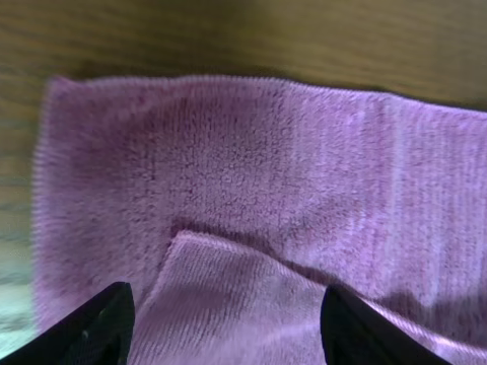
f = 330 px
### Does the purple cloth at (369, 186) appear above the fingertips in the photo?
yes

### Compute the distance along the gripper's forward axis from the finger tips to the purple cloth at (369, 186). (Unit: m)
0.103

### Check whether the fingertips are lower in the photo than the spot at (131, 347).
no

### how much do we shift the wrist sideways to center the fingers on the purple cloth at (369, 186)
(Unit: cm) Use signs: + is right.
8.6

